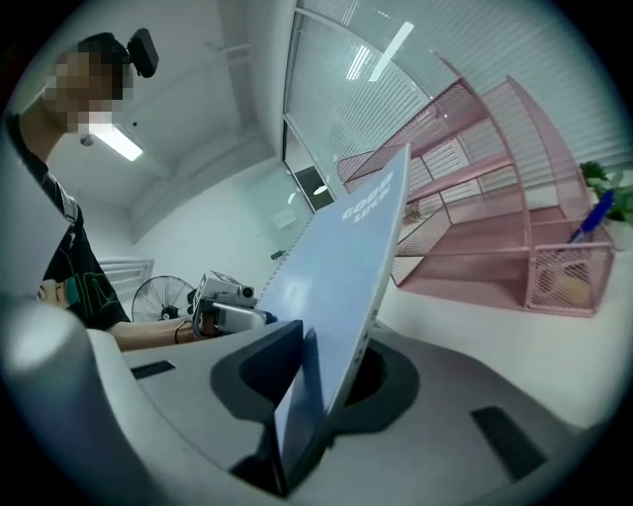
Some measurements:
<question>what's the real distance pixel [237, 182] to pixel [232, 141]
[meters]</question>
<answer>0.88 m.</answer>
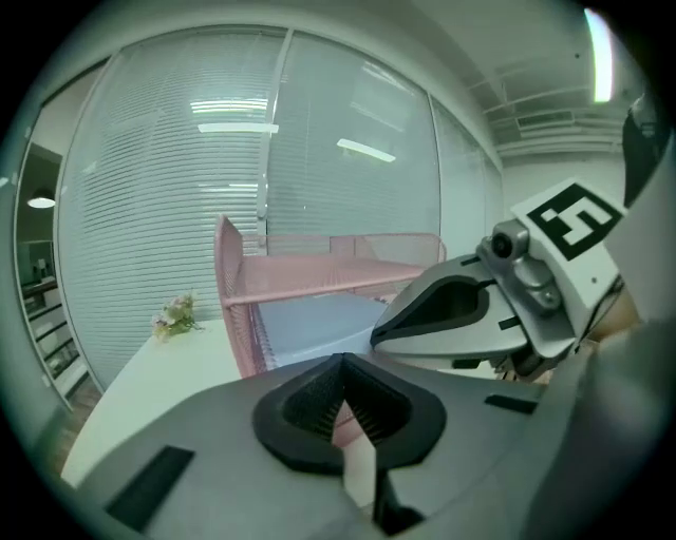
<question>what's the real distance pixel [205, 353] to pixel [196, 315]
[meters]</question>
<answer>0.22 m.</answer>
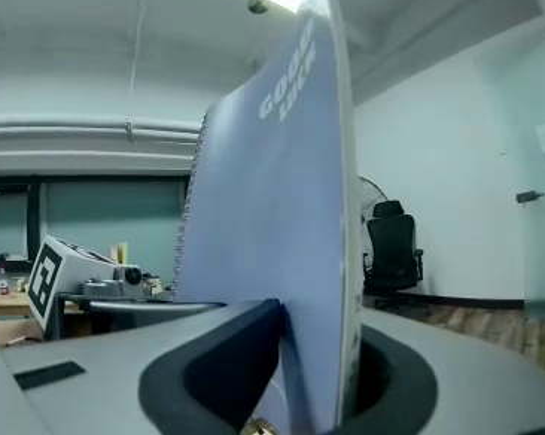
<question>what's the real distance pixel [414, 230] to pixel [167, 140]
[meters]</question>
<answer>2.57 m.</answer>
